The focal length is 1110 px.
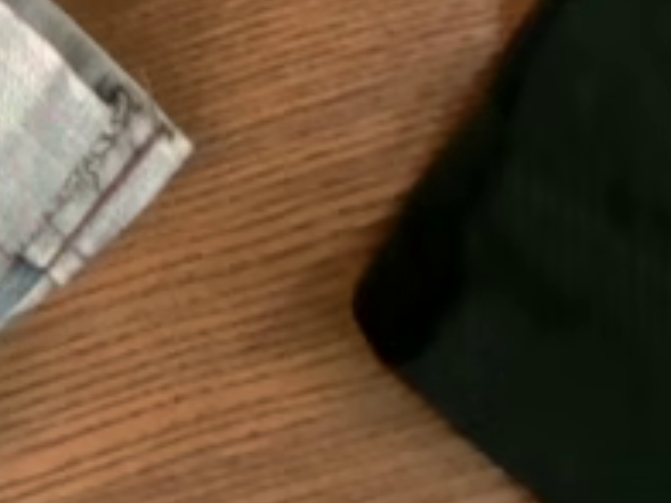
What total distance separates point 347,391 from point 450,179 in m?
0.042

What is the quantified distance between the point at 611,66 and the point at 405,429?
72 millimetres

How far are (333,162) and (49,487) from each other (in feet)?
0.257

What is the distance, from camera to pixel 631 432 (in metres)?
0.215

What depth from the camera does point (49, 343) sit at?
196mm

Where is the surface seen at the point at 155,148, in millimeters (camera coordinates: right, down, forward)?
(-31, -18, 190)

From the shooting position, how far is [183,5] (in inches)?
7.58

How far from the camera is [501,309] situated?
206 mm

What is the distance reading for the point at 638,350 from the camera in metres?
0.213

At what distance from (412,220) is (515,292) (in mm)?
21

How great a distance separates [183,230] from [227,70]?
0.095 ft

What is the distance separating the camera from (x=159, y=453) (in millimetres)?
203

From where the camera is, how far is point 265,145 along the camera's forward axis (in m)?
0.199

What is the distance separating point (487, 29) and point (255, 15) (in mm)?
40

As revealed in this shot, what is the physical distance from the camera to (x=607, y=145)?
0.207m

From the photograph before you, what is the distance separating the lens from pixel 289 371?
20.6 cm

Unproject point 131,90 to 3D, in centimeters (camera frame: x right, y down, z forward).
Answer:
(-3.5, -2.8, 18.9)

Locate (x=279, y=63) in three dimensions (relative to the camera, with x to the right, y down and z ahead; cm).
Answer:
(-1.0, -3.3, 19.8)
